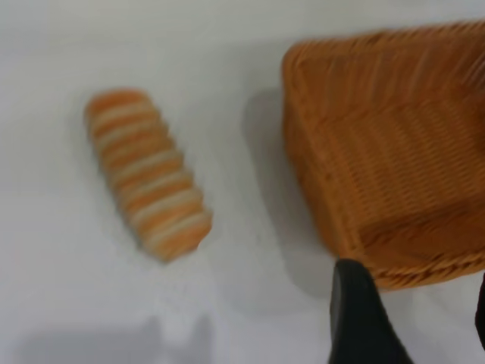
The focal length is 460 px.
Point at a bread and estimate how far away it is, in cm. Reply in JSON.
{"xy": [148, 186], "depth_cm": 34.7}
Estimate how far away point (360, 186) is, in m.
0.43
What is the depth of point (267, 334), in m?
0.37
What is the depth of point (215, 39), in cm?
45.6
